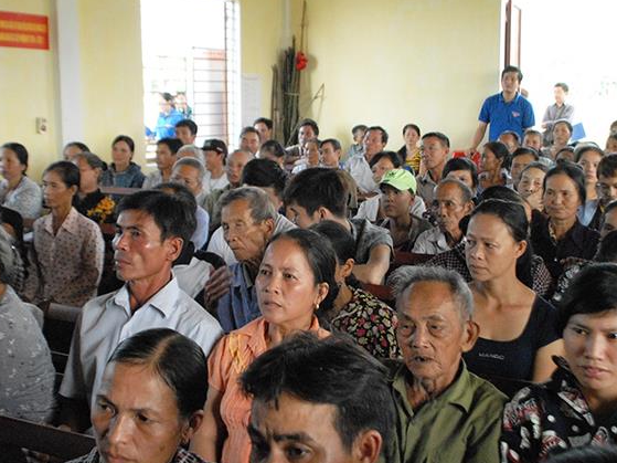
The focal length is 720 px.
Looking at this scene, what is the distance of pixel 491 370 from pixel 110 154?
6.23m

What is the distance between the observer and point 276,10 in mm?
10069

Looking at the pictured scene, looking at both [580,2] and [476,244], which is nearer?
[476,244]

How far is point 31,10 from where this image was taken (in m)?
6.84

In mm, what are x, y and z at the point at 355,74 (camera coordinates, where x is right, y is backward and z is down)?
(659, -9978, -2183)

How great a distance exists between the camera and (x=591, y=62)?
10.4m

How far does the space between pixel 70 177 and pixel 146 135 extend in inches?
177

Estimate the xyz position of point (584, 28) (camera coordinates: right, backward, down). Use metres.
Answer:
(3.92, -10.29, -2.89)

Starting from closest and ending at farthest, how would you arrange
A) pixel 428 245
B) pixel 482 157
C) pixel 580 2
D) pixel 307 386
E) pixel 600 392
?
pixel 307 386, pixel 600 392, pixel 428 245, pixel 482 157, pixel 580 2

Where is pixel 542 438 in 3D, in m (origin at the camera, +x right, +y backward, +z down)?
(0.52, -1.62, 0.46)

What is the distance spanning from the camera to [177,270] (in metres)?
3.00

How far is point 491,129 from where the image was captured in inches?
312

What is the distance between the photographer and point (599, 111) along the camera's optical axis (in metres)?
10.5

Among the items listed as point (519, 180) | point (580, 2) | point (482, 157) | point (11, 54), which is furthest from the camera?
point (580, 2)

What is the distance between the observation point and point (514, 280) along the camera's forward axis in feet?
7.82

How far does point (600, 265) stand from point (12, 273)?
5.94ft

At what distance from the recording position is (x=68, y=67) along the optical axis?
23.6 feet

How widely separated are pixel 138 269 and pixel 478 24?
771cm

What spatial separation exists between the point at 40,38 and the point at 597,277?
6.55 metres

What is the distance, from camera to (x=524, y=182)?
4.19 m

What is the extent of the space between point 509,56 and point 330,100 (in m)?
2.57

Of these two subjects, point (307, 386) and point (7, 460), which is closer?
point (307, 386)

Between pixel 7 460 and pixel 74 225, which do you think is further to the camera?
pixel 74 225
